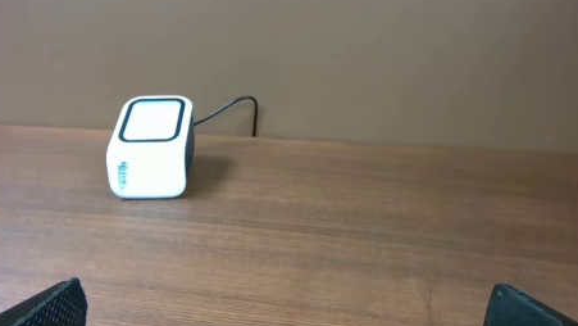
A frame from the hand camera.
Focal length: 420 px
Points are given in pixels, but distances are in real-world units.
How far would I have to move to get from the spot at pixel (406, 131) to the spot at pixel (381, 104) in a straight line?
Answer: They're about 0.058 meters apart.
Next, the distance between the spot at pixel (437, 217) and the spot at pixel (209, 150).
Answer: It comes to 0.323 meters.
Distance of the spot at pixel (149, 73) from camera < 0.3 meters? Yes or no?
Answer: no
